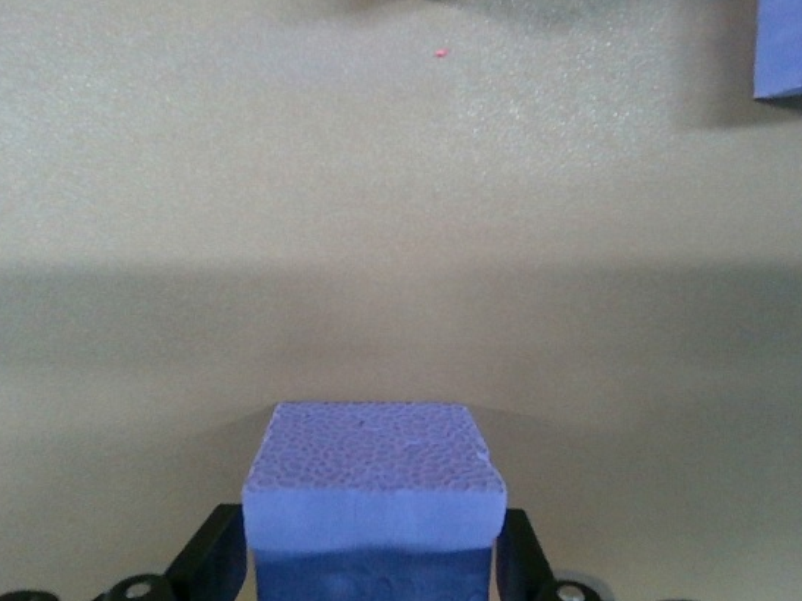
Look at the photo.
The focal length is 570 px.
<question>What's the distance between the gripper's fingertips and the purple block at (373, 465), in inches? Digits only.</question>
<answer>1.8</answer>
